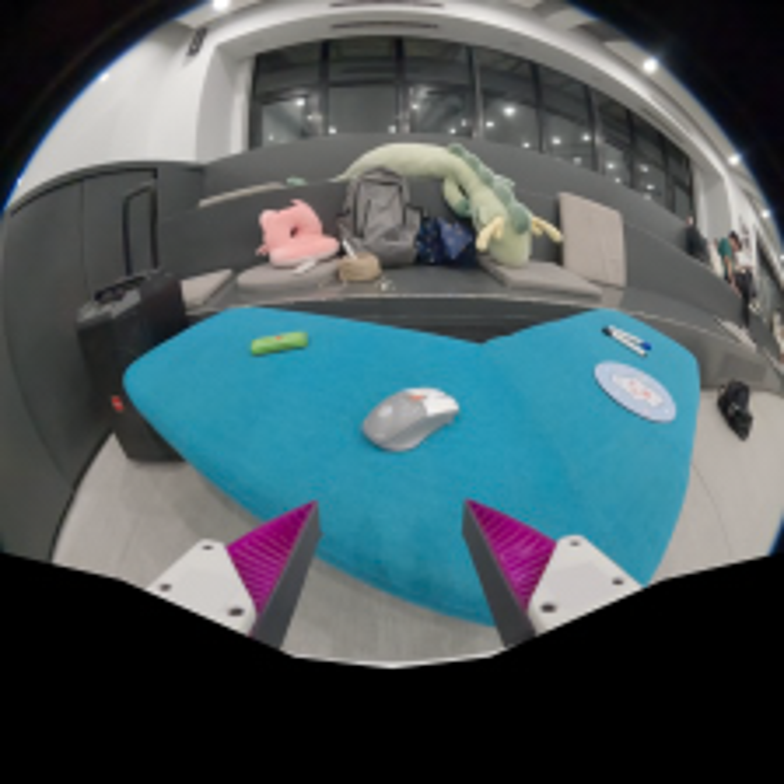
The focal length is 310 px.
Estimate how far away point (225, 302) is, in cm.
89.0
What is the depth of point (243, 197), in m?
1.096
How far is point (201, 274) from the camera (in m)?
1.263
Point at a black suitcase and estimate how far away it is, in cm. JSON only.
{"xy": [148, 316], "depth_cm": 59.3}
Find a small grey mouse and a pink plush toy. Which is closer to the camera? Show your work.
Small grey mouse: at (404, 421), depth ≈ 34.3 cm
Pink plush toy: at (292, 236), depth ≈ 116.0 cm
Depths: 34.3 < 116.0
Closer to the camera: small grey mouse
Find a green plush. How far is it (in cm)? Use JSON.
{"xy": [505, 225], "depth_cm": 98.5}
